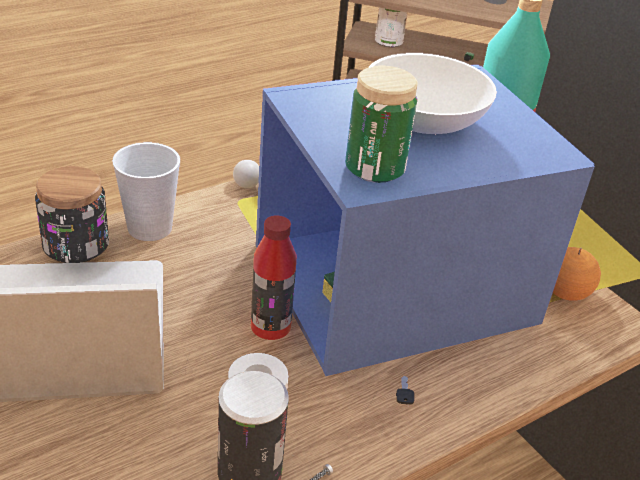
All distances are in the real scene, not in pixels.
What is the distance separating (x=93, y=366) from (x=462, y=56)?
152.9cm

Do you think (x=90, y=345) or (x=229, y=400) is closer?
(x=229, y=400)

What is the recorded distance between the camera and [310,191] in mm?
1138

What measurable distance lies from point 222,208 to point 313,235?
0.148 meters

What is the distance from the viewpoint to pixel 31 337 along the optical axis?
0.818 meters

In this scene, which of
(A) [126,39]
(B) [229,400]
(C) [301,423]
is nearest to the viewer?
(B) [229,400]

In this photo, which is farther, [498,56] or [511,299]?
[498,56]

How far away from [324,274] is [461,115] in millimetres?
309

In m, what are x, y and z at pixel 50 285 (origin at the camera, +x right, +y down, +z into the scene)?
(-0.337, 0.057, 1.055)

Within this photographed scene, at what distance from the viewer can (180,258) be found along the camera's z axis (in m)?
1.136

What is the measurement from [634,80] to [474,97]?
0.535 metres

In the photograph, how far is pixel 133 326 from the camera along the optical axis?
825 millimetres

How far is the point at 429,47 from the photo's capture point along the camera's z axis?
217.9cm

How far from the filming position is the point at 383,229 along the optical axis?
878 millimetres

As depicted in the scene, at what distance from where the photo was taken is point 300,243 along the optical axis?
1168 millimetres

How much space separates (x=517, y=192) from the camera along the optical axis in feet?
3.026

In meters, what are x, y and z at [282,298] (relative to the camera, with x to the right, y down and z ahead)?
(-0.044, 0.069, 0.990)
